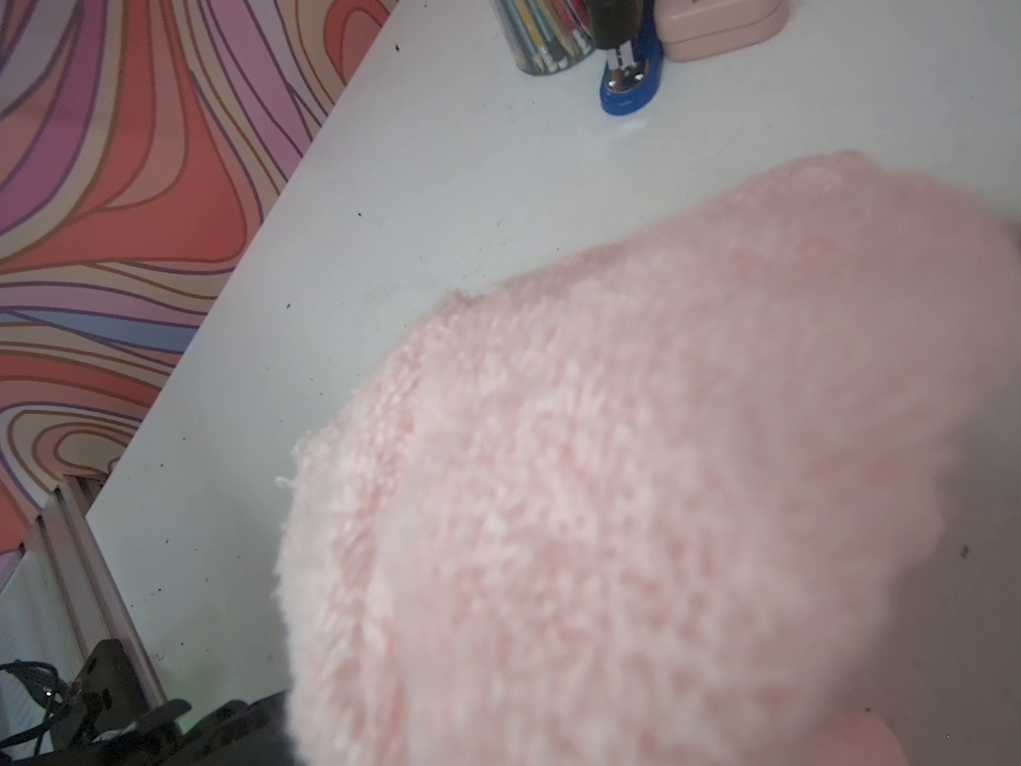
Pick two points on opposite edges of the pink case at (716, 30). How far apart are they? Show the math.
Real span ≈ 6.7 cm
Opposite edges: (657, 30), (779, 30)
Span in the image = 779 − 657 = 122 px
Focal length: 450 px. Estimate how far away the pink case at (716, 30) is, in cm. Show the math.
Distance from the camera = focal length × real span / span in the image = 450 × 6.7 / 122 = 24.7 cm
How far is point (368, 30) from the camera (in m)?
0.520
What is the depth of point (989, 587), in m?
0.151
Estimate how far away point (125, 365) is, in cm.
46.3
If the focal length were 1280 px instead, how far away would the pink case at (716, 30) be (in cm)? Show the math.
Distance from the camera = focal length × real span / span in the image = 1280 × 6.7 / 122 = 70.3 cm
